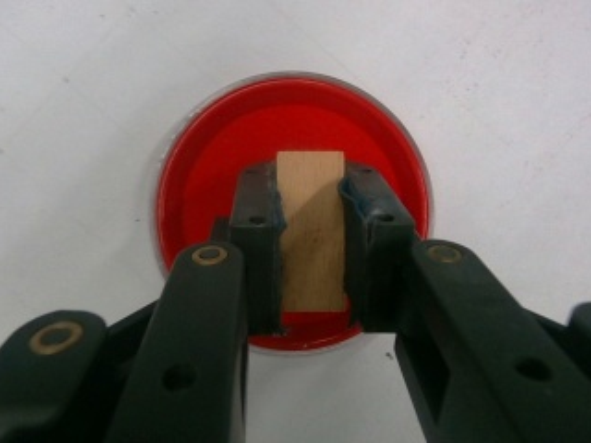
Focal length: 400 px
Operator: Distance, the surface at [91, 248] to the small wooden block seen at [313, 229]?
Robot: about 7.2 cm
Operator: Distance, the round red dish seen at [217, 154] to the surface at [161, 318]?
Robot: about 6.1 cm
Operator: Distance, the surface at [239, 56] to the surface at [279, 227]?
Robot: about 6.8 cm
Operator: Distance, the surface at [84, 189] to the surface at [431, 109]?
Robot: about 11.1 cm
